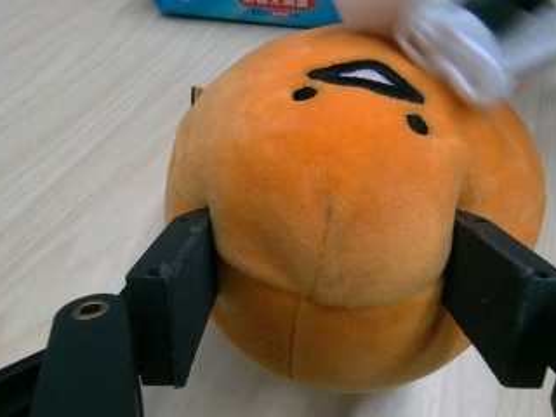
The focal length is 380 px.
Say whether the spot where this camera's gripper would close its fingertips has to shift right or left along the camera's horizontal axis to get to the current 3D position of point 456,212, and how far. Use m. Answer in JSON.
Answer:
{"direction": "right", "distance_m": 0.027}

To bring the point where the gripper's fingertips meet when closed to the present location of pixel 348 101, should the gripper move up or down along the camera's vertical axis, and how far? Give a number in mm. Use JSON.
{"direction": "up", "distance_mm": 30}

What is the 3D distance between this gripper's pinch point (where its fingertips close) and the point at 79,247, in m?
0.12

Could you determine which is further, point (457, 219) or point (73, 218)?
point (73, 218)

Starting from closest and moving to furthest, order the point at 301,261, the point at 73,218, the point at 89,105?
the point at 301,261, the point at 73,218, the point at 89,105

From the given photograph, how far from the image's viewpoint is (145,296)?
6.7cm

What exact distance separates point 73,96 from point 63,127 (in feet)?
0.10

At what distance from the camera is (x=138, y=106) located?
0.24m

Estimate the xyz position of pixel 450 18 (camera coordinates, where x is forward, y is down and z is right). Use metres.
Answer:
(0.082, -0.042, 0.039)

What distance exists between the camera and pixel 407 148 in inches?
2.98

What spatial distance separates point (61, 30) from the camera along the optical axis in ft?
0.94

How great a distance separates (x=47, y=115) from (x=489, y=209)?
24.3cm

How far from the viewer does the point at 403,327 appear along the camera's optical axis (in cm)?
8.1

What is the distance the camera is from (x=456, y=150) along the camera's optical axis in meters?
0.08

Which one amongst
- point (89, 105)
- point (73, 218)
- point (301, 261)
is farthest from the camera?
point (89, 105)

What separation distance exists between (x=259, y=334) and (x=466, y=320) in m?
0.05

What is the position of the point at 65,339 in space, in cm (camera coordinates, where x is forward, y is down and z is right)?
(6.0, 2.0, -3.3)

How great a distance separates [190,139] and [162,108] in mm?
154

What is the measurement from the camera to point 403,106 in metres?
0.08

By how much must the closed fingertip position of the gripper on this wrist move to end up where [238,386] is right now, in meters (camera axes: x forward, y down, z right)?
(0.031, 0.060, -0.029)

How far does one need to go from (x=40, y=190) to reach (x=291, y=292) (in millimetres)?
173

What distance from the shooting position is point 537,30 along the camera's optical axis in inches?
3.80

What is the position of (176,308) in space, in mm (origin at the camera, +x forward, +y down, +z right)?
(69, 18, -18)

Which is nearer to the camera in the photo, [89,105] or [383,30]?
[383,30]

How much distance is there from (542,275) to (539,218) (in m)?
0.04

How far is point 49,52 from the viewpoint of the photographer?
26.7cm

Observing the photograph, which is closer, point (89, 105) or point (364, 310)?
point (364, 310)
